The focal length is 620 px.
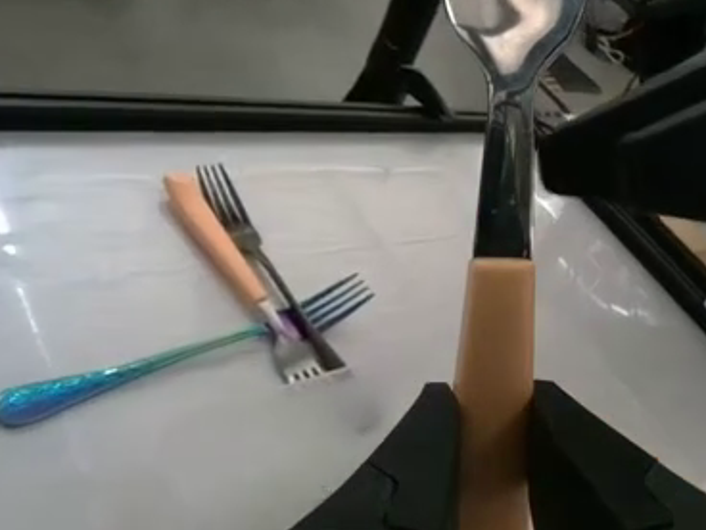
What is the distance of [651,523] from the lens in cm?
5.6

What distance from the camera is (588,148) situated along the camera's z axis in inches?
4.62

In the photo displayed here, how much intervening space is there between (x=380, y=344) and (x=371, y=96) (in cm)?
189.5

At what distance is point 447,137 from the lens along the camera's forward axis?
25.17 inches

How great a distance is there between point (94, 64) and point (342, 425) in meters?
2.06

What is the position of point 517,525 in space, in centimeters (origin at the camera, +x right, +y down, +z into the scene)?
(2.5, 4.0, 9.2)

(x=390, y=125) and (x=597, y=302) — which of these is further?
(x=390, y=125)

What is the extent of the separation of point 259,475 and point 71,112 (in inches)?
11.04

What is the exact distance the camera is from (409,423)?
8.5 centimetres

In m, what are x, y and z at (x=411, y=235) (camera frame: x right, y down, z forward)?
(0.048, -0.023, 0.500)

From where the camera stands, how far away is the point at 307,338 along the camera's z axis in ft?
1.25

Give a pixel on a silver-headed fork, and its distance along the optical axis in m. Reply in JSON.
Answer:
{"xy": [492, 315], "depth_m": 0.098}

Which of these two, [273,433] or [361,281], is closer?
[273,433]

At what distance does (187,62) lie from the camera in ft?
7.62

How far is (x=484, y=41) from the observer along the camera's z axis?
102 millimetres

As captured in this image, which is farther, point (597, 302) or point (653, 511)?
point (597, 302)

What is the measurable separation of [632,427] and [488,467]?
1.305 feet

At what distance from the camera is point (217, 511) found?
293mm

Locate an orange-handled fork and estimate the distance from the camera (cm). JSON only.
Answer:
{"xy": [492, 365], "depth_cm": 9.6}
